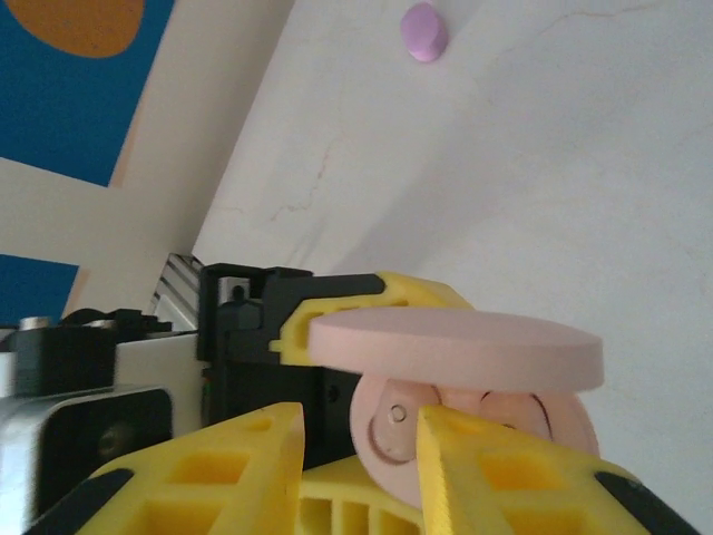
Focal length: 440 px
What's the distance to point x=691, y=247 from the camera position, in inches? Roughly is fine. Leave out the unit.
12

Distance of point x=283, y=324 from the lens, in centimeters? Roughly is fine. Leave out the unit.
13

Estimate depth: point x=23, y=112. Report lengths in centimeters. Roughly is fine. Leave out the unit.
52

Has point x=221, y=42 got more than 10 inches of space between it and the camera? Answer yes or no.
Yes

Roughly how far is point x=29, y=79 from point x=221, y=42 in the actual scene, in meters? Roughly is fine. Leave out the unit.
0.25

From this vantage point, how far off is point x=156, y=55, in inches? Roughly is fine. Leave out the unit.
23

